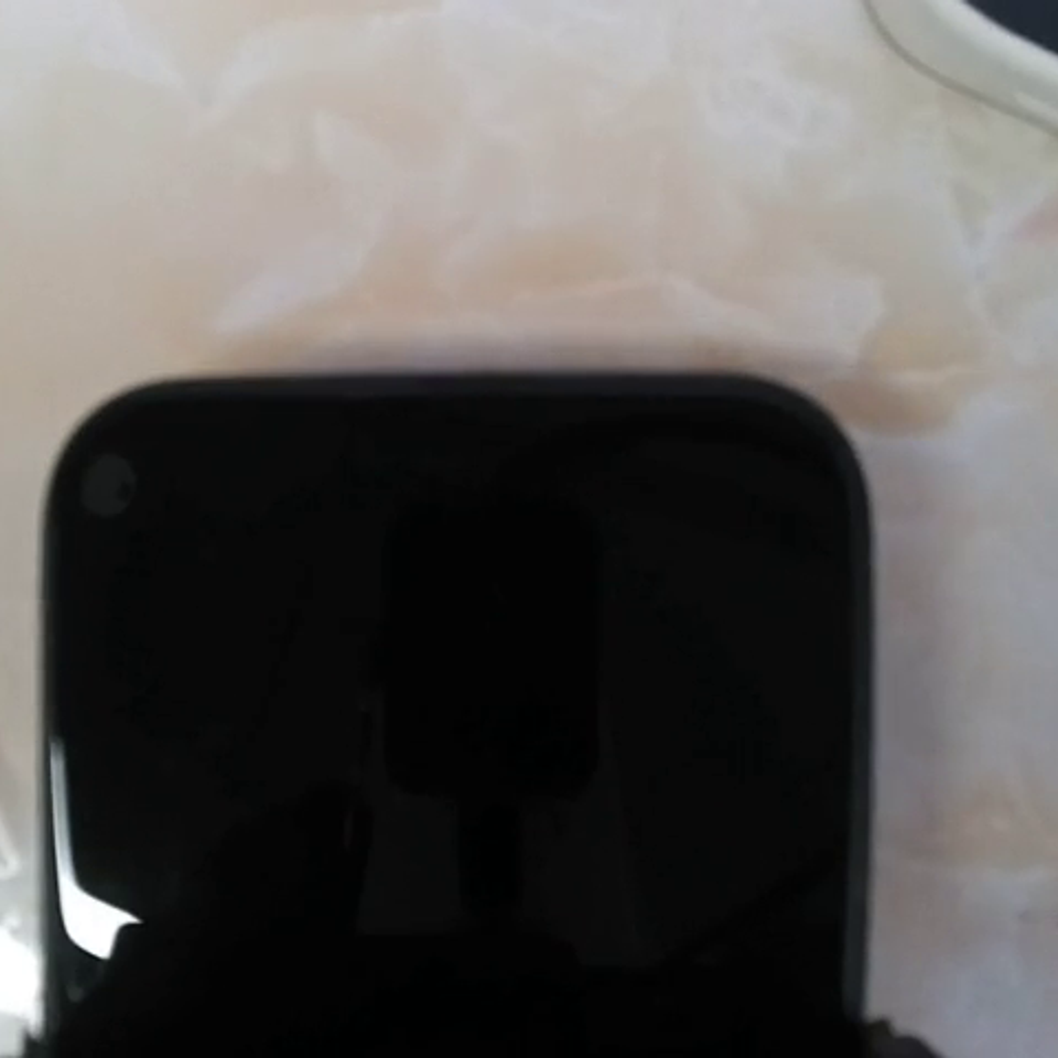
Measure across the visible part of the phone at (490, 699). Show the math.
Physical size ~ 8.1 cm
Edge pixels: (46, 704), (870, 695)
Size in pixels = sqrt((870 - 46)**2 + (704 - 695)**2) = 824 px
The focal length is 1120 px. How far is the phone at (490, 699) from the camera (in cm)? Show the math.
Distance from the camera = focal length * physical size / size in pixels = 1120 * 8.1 / 824 = 11.0 cm
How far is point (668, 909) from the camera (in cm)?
10.2
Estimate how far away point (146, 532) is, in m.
0.108
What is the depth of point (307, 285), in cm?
11.6
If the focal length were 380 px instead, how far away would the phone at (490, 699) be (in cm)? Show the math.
Distance from the camera = focal length * physical size / size in pixels = 380 * 8.1 / 824 = 3.7 cm
